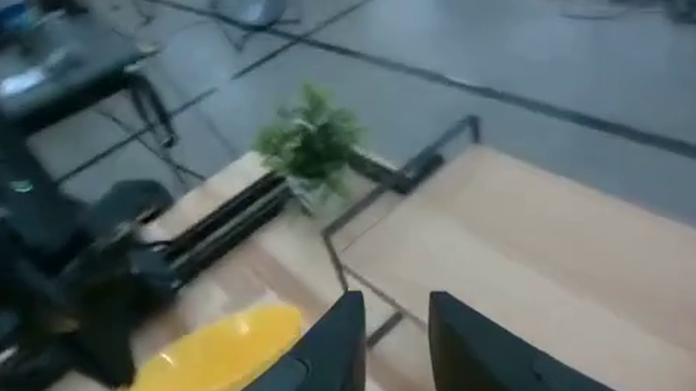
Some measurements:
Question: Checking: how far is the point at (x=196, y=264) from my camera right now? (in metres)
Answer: 0.659 metres

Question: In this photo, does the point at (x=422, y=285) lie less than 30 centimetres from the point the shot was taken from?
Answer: no

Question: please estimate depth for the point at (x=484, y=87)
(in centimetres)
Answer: 243.6 centimetres

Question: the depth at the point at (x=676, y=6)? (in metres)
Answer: 2.610 metres

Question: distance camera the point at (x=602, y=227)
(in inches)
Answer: 15.1 inches

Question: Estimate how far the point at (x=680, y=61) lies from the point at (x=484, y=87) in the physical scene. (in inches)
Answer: 34.6 inches

